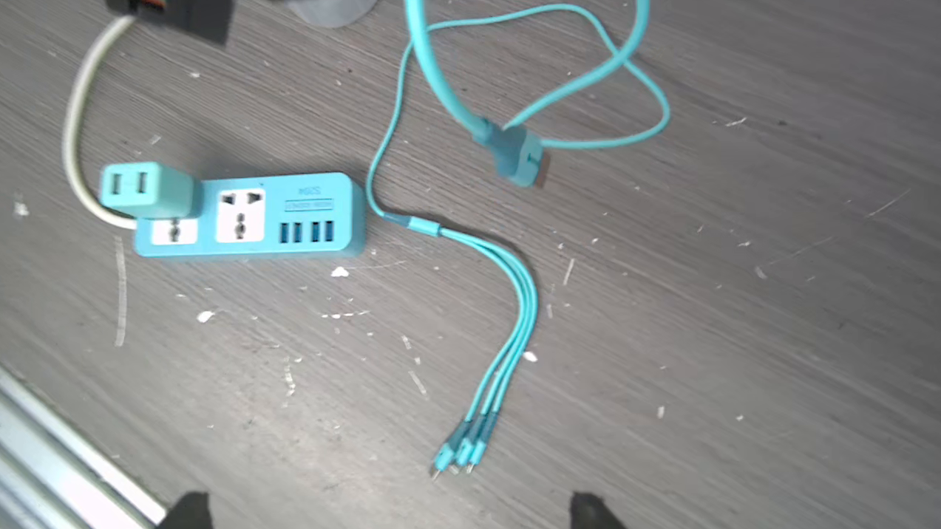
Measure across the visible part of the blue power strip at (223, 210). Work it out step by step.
Physical span ≈ 15.3 cm
Edge pixels: (120, 210), (364, 210)
Apparent span = 364 - 120 = 244 px
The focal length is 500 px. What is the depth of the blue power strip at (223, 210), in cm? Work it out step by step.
Depth = focal length × physical span / apparent span = 500 × 15.3 / 244 = 31.4 cm
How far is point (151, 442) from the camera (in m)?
0.358
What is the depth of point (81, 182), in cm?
40.1
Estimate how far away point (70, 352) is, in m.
0.383
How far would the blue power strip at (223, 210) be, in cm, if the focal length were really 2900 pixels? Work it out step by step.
Depth = focal length × physical span / apparent span = 2900 × 15.3 / 244 = 181.8 cm
